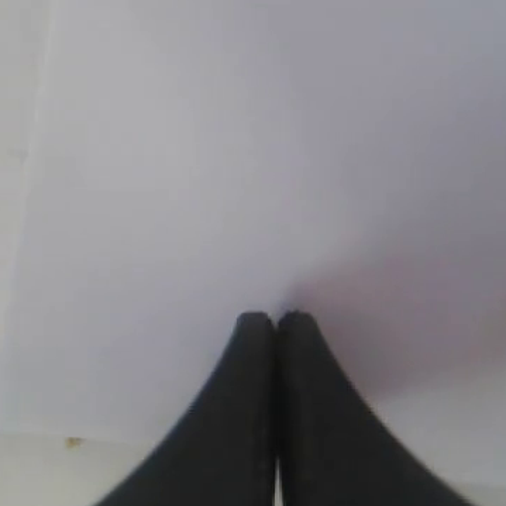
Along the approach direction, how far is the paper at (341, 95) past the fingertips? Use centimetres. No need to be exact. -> It's 3 centimetres.
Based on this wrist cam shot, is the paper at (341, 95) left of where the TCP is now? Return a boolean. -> False
